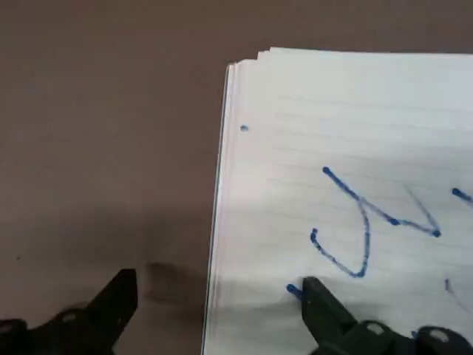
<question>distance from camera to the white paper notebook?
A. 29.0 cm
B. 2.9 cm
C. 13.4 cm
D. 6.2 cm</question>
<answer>C</answer>
